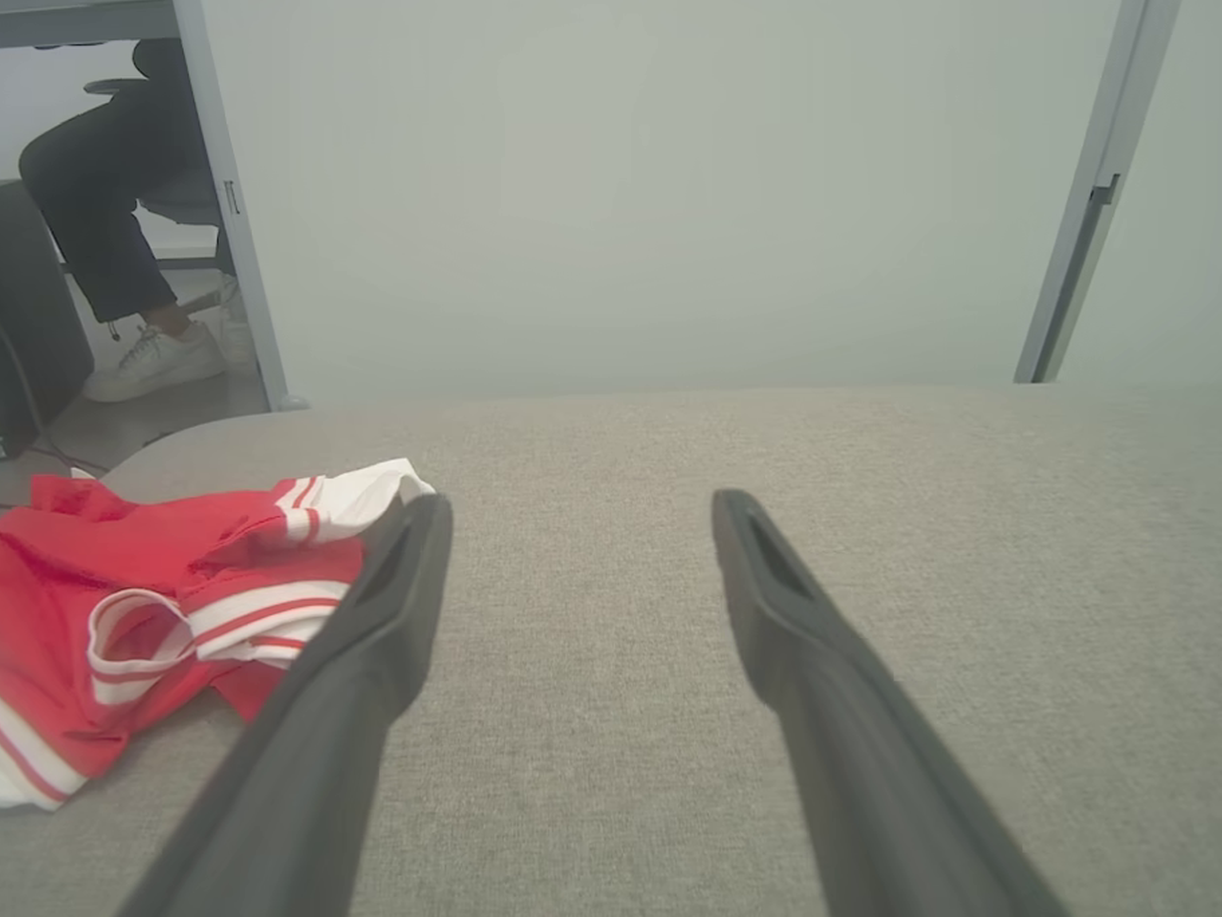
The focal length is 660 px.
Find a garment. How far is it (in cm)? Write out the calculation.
Pixel: (114, 150)
Opposite edges: (99, 106), (156, 306)
Size in the image = sqrt((156 - 99)**2 + (306 - 106)**2) = 208 px
Actual size ~ 41.7 cm
Distance from the camera = focal length * actual size / size in the image = 660 * 41.7 / 208 = 132.3 cm
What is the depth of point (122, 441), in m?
1.397
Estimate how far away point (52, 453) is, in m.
1.291
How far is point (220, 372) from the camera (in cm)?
169.3
